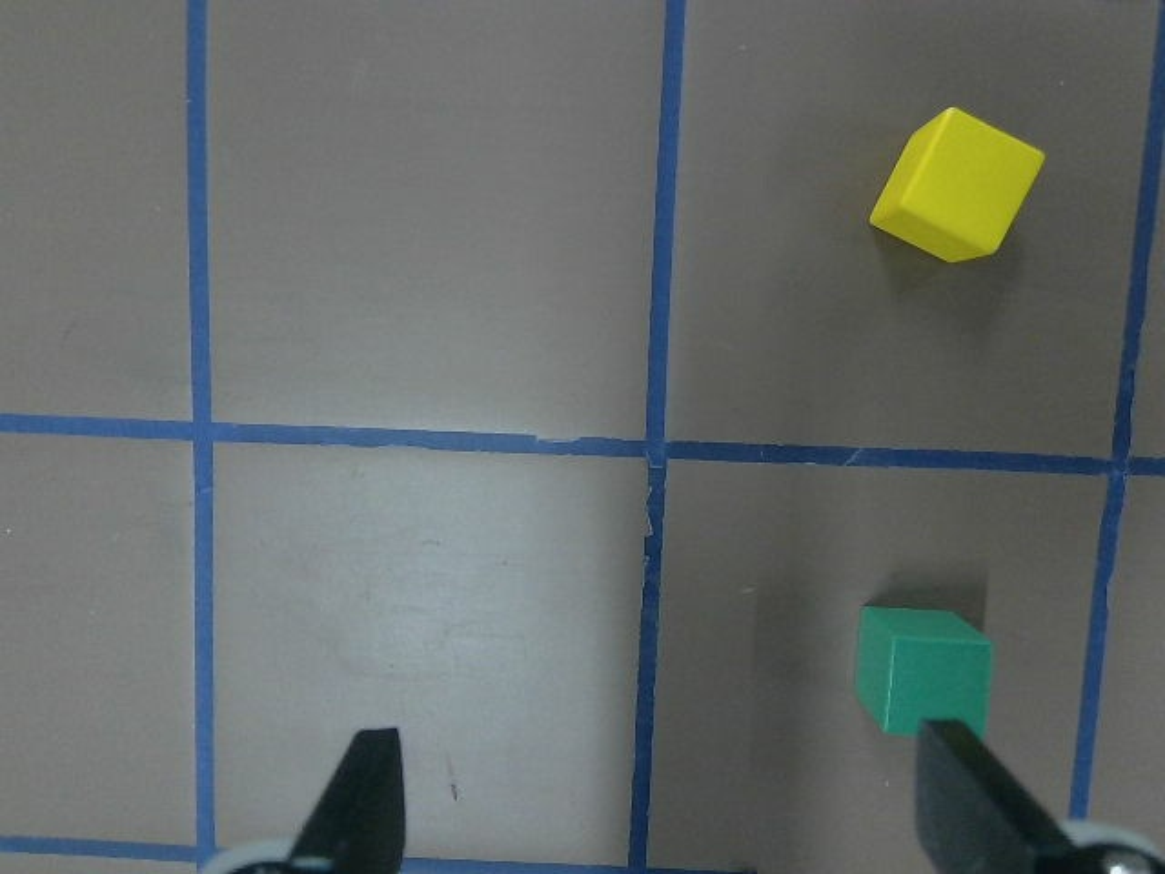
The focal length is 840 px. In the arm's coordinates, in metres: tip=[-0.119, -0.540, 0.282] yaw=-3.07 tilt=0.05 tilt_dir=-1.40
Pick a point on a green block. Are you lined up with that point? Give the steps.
Green block: pixel (923, 663)
Going straight down, the gripper lands at: (618, 515)
Error right in the image ≈ 0.144 m
Error up in the image ≈ -0.066 m
Image right, in the arm's axes = (cos(yaw), sin(yaw)) = (cos(-3.07), sin(-3.07)) = (-0.997, -0.072)
Image up, in the arm's axes = (-sin(yaw), cos(yaw)) = (0.072, -0.997)
Move = error right × image right + error up × image up = 0.144 × (-0.997, -0.072) + (-0.066) × (0.072, -0.997) = (-0.148, 0.055) m
Goal = tip + move = (-0.119, -0.540) + (-0.148, 0.055) = (-0.267, -0.485) m
Distance to move = √((-0.148)² + 0.055²) = 0.158 m
Lined up (within 0.02 m)? 0.158 ≥ 0.02, so no
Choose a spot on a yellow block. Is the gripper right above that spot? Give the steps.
Yellow block: pixel (965, 173)
Going straight down, the gripper lands at: (618, 515)
Error right in the image ≈ 0.157 m
Error up in the image ≈ 0.160 m
Image right, in the arm's axes = (cos(yaw), sin(yaw)) = (cos(-3.07), sin(-3.07)) = (-0.997, -0.072)
Image up, in the arm's axes = (-sin(yaw), cos(yaw)) = (0.072, -0.997)
Move = error right × image right + error up × image up = 0.157 × (-0.997, -0.072) + 0.160 × (0.072, -0.997) = (-0.145, -0.171) m
Goal = tip + move = (-0.119, -0.540) + (-0.145, -0.171) = (-0.264, -0.711) m
Distance to move = √((-0.145)² + (-0.171)²) = 0.224 m
Lined up (within 0.02 m)? 0.224 ≥ 0.02, so no
